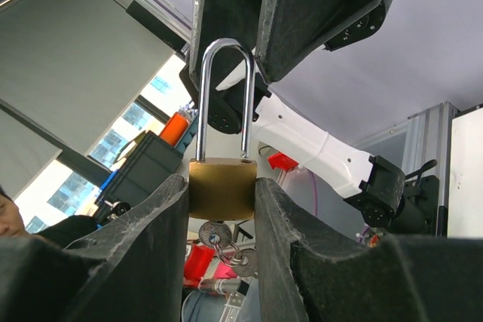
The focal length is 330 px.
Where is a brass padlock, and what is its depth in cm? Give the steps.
Pixel: (222, 178)
Opposite edges: (223, 38), (223, 220)
Apparent span = 220 - 38 = 182 px
True span ≈ 8.1 cm
Distance = focal length × true span / apparent span = 330 × 8.1 / 182 = 14.7 cm
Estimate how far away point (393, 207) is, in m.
0.47
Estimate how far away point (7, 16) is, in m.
2.51
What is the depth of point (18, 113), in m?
2.30
